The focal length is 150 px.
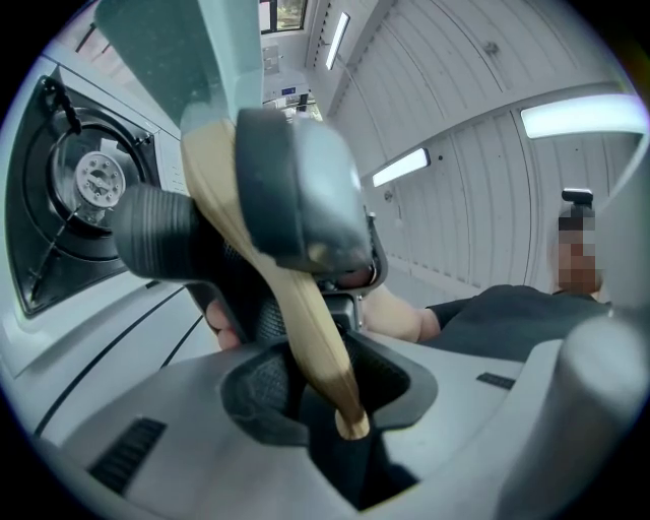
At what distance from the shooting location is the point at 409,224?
2.399 m

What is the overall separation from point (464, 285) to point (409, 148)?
2.028 metres

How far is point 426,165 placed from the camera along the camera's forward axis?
130.0 cm

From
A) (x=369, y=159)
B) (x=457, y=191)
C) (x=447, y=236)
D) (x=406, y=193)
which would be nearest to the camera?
(x=457, y=191)

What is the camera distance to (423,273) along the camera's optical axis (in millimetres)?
2445

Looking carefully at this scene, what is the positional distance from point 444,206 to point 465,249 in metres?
0.615

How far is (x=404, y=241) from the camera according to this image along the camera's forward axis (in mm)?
2689

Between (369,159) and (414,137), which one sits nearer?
(414,137)

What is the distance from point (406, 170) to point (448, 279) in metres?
1.664

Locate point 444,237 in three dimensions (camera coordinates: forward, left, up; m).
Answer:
(1.817, -1.665, 0.308)

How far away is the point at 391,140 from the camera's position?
6.299ft

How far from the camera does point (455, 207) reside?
4.889ft

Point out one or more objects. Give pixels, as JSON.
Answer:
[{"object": "burner", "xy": [95, 183]}, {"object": "handle", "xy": [311, 334]}]

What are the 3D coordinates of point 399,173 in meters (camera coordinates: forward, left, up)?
(1.753, -0.984, 1.136)

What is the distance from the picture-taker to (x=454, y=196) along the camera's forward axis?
1.445 meters

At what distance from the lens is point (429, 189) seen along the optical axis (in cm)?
175.0

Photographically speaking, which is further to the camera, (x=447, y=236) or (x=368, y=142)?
(x=368, y=142)

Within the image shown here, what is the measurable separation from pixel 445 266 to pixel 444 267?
0.027 m
